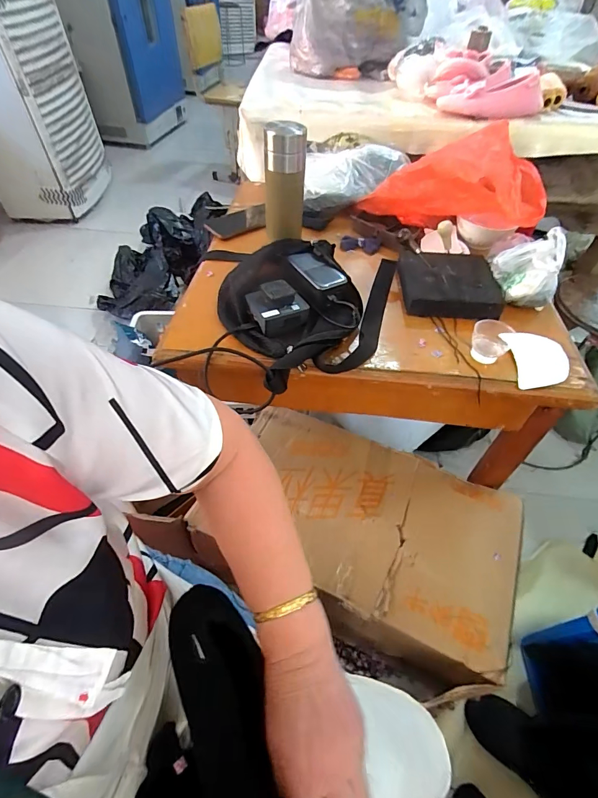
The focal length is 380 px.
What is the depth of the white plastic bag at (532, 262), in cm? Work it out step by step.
Opposite edges: (493, 274), (566, 241)
True span ≈ 12.7 cm
Span in the image = sqrt((566 - 493)^2 + (274 - 241)^2) = 80 px
Depth = focal length * true span / span in the image = 380 * 12.7 / 80 = 60.3 cm
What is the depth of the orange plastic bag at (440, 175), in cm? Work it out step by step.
Opposite edges: (356, 209), (510, 137)
True span ≈ 31.4 cm
Span in the image = sqrt((510 - 356)^2 + (209 - 137)^2) = 170 px
Depth = focal length * true span / span in the image = 380 * 31.4 / 170 = 70.2 cm
